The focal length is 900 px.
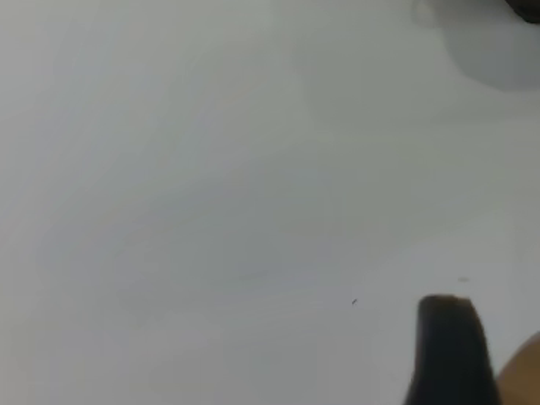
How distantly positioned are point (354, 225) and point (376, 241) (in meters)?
0.015

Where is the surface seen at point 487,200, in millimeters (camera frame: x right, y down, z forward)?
(122, -1, 497)

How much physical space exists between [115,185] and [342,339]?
0.520 ft

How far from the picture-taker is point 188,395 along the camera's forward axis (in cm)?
47.4

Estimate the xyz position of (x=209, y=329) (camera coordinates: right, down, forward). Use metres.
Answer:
(-0.032, 0.067, 0.486)

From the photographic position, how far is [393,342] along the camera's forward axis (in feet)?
1.552

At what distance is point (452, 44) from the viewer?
0.537 meters

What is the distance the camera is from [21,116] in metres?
0.547

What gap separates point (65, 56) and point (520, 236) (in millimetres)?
294

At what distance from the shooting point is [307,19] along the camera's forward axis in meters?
0.554

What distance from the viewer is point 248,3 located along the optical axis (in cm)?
56.3

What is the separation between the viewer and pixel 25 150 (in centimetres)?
53.8

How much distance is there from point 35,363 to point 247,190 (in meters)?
0.144

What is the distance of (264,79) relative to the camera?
0.541 metres

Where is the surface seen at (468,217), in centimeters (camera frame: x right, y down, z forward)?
(11.0, 0.9, 49.5)

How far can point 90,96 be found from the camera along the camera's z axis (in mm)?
548

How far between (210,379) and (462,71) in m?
0.231

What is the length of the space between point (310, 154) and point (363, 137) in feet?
0.107
